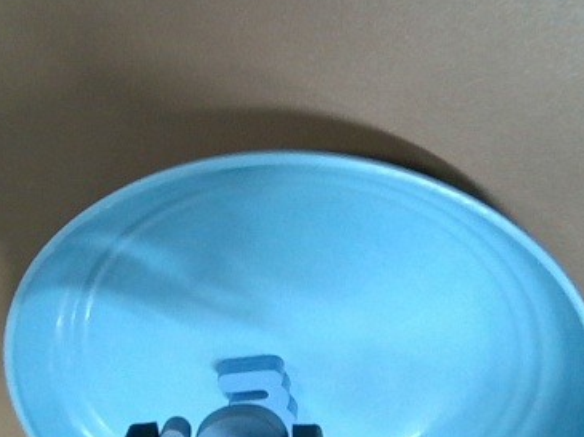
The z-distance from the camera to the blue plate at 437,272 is 20 centimetres.
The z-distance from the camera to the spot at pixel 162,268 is 20 centimetres.
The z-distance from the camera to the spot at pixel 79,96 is 18 centimetres.
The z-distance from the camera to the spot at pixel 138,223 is 19 centimetres.
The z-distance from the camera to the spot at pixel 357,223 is 19 centimetres.
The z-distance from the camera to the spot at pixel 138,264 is 20 centimetres.
